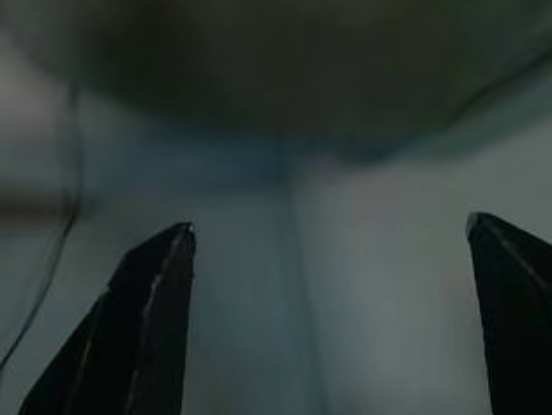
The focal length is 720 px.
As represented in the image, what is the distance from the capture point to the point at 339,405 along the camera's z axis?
0.738 m

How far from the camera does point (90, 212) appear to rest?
803mm

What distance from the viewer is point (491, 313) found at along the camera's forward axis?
0.354 feet

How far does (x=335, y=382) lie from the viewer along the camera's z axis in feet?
2.450

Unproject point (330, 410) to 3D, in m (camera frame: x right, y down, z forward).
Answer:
(0.054, 0.201, 0.737)

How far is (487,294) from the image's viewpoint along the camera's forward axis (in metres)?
0.110

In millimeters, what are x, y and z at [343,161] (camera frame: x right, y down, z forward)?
(75, -51, 812)

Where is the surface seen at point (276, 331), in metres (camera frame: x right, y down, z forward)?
(0.000, 0.128, 0.768)

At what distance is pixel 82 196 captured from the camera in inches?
31.72

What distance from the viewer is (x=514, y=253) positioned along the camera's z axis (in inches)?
3.87

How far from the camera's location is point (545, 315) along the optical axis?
87mm

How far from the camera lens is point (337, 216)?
0.802 meters
